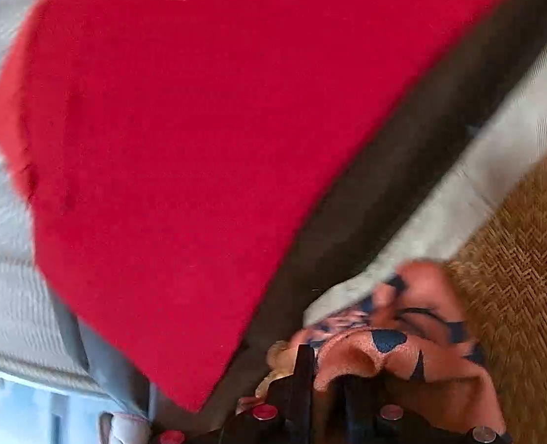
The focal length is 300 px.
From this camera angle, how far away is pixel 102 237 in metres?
0.246

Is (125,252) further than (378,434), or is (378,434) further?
(125,252)

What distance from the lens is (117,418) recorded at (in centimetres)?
47.2

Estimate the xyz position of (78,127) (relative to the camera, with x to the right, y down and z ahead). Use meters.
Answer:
(-0.161, -0.084, 0.204)

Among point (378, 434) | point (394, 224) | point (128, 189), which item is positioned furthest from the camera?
point (128, 189)

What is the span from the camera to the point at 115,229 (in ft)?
0.765

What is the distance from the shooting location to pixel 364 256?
0.158 meters

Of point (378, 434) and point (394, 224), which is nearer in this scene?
point (378, 434)

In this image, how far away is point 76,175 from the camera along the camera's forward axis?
8.96 inches

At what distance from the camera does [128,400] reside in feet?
1.593

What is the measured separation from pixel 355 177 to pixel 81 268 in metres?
0.299

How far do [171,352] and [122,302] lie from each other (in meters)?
0.072

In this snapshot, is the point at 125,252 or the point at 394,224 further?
the point at 125,252

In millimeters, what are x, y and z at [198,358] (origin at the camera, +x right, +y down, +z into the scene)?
(-75, 126, 262)

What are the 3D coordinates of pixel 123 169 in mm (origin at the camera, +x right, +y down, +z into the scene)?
(-112, -42, 203)

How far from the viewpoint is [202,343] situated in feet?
0.819

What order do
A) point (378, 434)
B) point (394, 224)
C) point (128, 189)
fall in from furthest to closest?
point (128, 189) → point (394, 224) → point (378, 434)

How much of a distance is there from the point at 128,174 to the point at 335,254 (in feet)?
0.512

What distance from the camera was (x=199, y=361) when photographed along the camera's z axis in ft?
0.865

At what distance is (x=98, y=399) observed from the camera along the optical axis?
0.961 metres

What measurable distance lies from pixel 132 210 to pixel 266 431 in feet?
0.638

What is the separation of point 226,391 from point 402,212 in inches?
10.34

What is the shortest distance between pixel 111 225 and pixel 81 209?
0.046m
